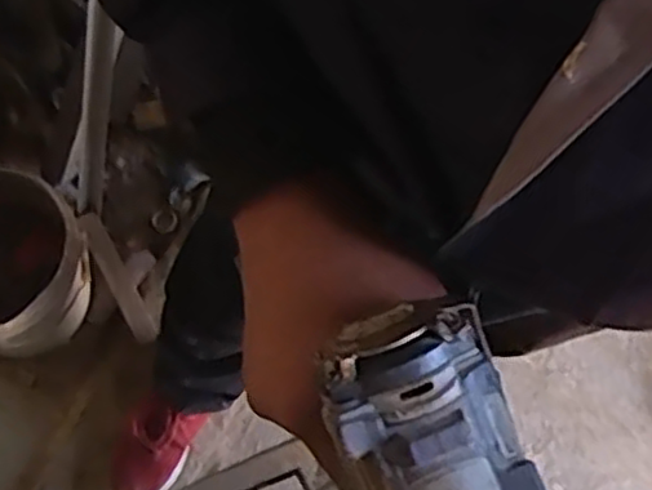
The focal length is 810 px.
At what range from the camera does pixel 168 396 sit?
1149mm

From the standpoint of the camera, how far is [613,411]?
129.7cm

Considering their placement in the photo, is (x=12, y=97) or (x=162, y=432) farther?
(x=12, y=97)

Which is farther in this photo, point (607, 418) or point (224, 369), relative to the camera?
point (607, 418)

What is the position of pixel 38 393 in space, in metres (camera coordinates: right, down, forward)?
(-0.482, 0.249, 1.319)

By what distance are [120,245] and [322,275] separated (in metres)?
1.15

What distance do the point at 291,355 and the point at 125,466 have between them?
0.99 metres

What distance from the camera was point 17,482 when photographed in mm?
1287

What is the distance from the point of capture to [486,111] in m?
0.29

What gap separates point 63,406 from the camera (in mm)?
1323

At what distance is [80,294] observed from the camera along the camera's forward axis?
1.27m

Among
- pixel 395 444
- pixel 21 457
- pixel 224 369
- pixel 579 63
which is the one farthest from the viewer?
pixel 21 457

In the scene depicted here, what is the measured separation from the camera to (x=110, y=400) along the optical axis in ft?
4.36

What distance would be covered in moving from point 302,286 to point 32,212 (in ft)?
3.50

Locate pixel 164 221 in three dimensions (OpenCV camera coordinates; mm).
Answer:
(-294, -43, 1439)

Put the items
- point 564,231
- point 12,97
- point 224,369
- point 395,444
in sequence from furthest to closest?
point 12,97 > point 224,369 > point 564,231 > point 395,444

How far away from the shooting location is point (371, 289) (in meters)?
0.34

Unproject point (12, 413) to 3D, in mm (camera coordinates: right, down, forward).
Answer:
(-518, 278, 1299)

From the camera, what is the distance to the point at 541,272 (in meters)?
0.33

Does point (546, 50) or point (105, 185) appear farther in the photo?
point (105, 185)

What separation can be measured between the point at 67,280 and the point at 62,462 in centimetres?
31.0

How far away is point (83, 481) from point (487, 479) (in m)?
1.11

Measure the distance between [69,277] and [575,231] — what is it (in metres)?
1.01
